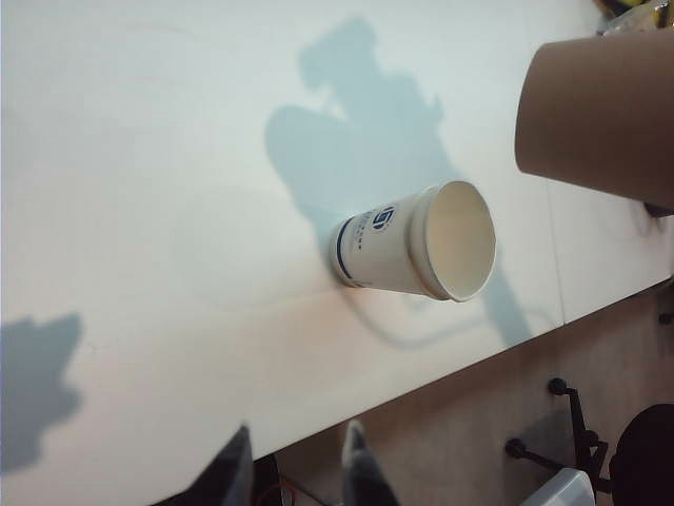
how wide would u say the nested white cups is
6.6 cm
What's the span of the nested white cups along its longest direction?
11.4 cm
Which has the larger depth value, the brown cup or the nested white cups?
the nested white cups
